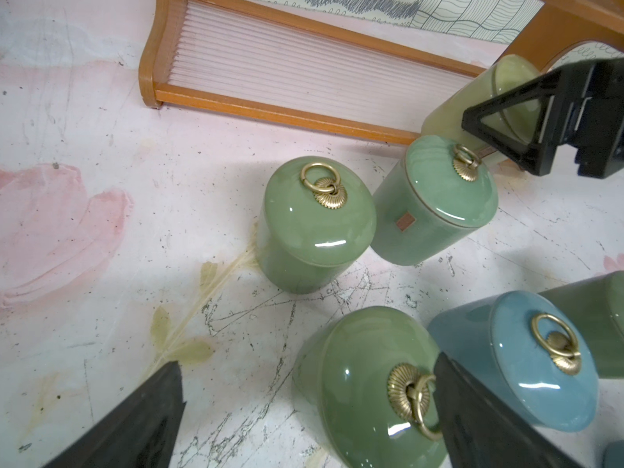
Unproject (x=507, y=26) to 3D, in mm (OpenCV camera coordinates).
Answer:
(432, -429, 572)

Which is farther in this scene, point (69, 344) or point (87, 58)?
point (87, 58)

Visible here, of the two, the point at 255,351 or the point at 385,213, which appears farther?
the point at 385,213

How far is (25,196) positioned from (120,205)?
2.43 inches

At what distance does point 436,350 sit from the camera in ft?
0.475

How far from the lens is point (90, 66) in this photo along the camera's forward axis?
0.252 meters

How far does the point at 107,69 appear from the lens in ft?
0.842

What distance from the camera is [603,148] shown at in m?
0.163

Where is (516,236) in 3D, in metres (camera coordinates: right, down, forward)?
(0.247, 0.002, 0.319)

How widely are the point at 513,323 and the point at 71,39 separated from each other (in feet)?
1.468

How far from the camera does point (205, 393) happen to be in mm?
174

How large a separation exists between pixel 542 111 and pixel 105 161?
0.335 meters

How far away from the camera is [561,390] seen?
5.76 inches

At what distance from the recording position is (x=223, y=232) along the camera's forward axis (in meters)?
0.222

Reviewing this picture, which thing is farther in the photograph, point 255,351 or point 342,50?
point 342,50

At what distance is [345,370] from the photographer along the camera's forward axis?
125 mm

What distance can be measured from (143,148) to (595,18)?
1.396 ft
